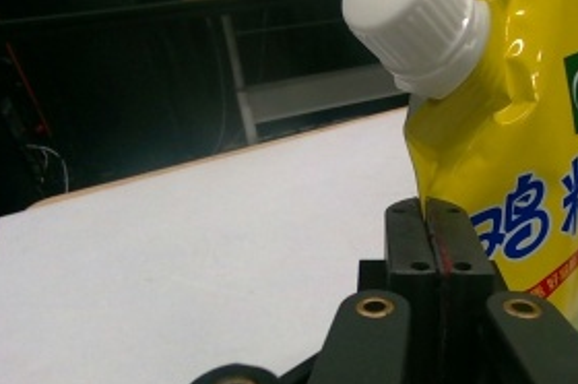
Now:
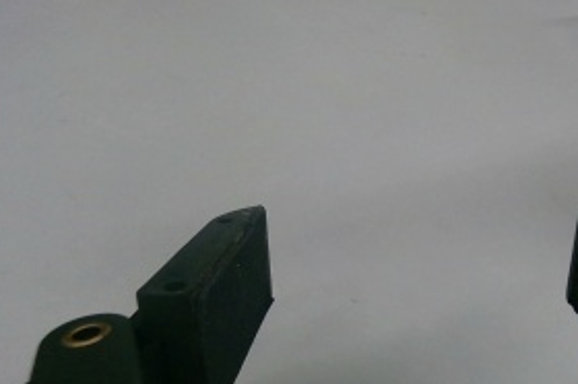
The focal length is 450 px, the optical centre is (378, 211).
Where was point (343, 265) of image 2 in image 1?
hidden
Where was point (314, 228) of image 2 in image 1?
hidden
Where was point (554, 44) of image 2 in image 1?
hidden
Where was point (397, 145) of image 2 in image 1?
hidden
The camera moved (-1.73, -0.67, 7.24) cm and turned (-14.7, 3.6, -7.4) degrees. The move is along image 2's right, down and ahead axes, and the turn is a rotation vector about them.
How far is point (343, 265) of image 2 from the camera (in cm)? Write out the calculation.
In image 1: hidden, so can't triangulate
Depth by eye ≈ 18.8 cm
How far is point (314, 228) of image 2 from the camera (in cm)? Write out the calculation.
In image 1: hidden, so can't triangulate
Depth by eye ≈ 20.1 cm
